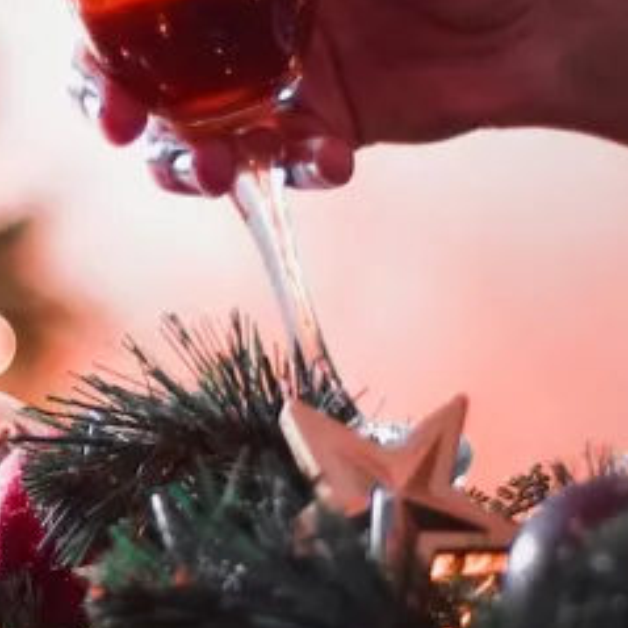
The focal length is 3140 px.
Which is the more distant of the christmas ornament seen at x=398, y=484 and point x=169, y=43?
Point x=169, y=43
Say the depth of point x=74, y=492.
About 69.8 cm
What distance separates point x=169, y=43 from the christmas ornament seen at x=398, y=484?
About 20.0 cm
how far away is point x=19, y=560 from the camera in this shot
About 70.7 cm
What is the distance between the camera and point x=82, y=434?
About 71.0 cm
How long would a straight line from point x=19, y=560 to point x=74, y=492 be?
About 2.2 cm
